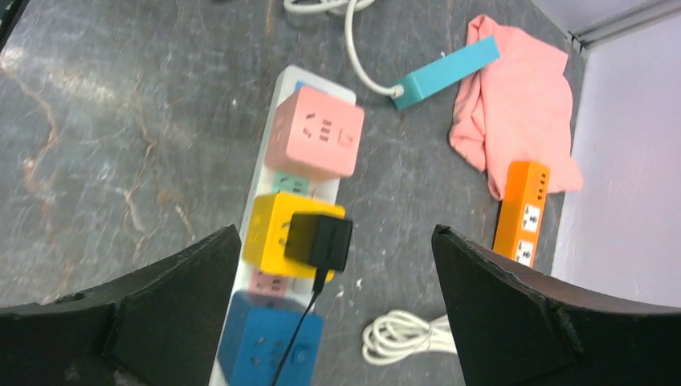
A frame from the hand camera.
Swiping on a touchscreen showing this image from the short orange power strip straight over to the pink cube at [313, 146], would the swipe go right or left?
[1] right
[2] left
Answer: [2]
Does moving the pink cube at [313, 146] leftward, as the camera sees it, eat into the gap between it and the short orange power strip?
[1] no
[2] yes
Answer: [1]
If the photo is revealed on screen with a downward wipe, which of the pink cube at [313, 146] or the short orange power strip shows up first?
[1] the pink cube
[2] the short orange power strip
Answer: [1]
